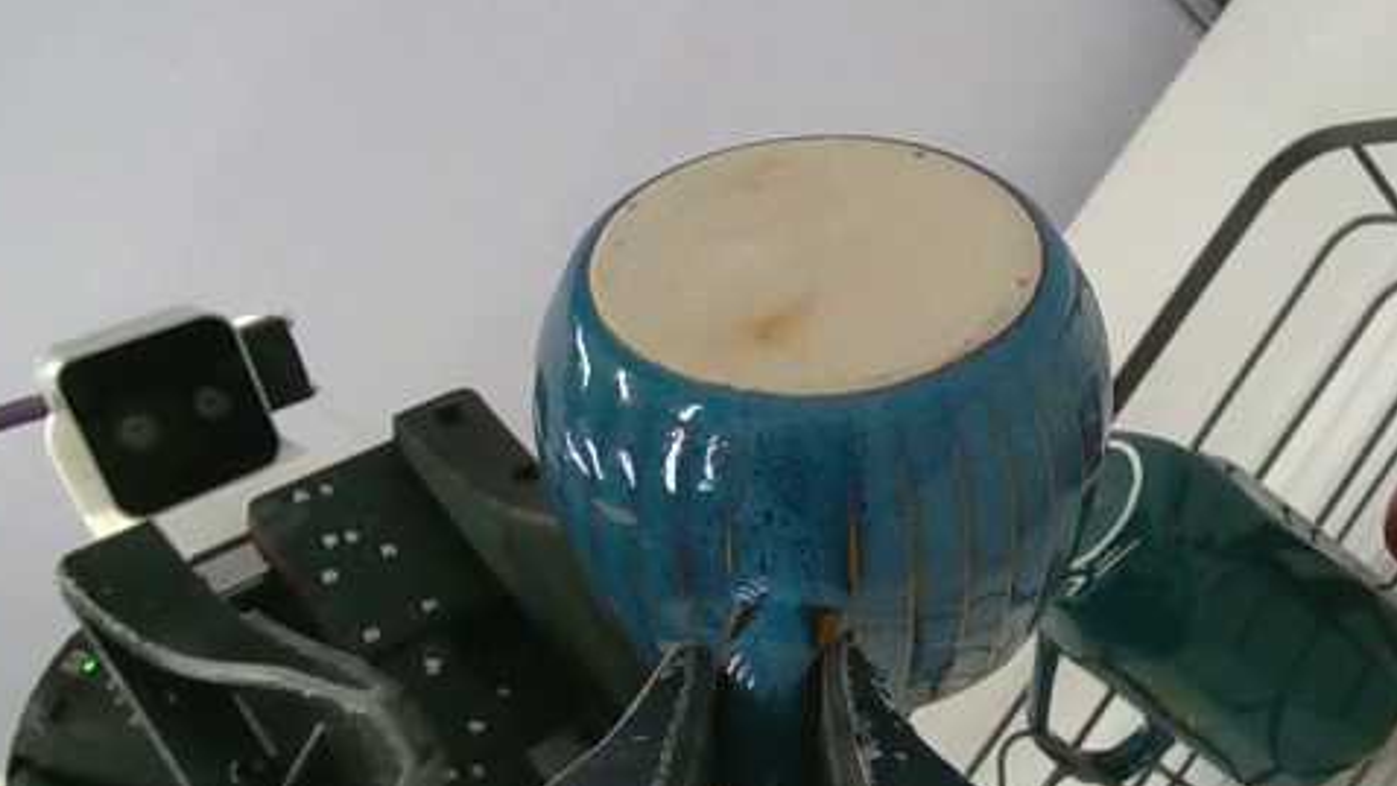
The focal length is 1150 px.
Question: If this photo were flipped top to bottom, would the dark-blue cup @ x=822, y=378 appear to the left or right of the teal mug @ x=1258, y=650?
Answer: left

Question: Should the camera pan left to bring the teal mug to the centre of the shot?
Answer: no

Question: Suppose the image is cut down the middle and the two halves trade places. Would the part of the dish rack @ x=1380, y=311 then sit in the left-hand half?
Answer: yes

